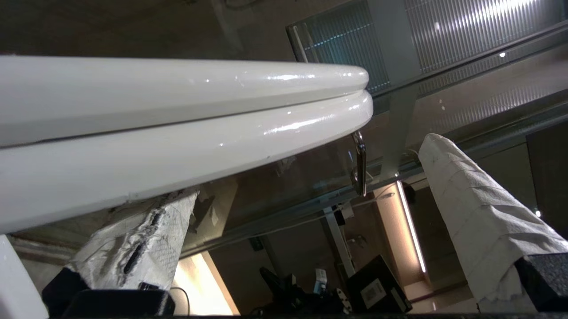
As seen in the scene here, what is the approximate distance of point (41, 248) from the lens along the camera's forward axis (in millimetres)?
842
